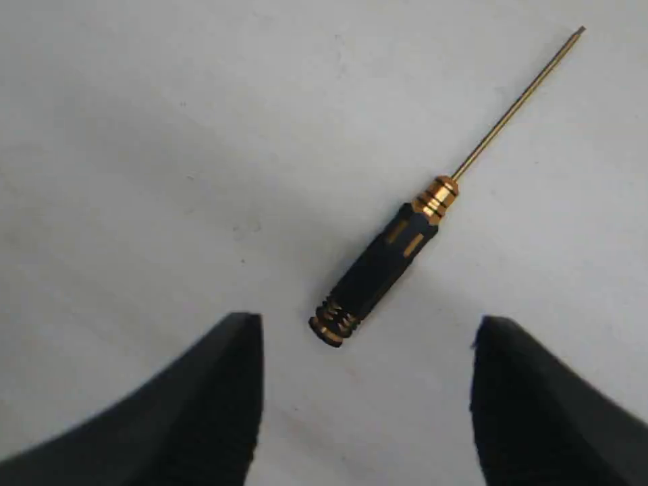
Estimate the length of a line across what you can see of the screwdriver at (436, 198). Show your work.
Physical size ≈ 16.8 cm
Edges: (320, 338), (580, 27)
Size in pixels = √((580 - 320)² + (338 - 27)²) = 405 px
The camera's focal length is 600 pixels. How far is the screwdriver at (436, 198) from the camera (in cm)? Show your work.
Depth = focal length · physical size / size in pixels = 600 · 16.8 / 405 = 24.9 cm
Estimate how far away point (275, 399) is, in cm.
27.0
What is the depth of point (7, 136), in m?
0.269
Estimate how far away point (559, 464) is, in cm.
7.5
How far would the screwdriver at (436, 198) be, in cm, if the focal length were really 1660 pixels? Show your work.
Depth = focal length · physical size / size in pixels = 1660 · 16.8 / 405 = 68.9 cm
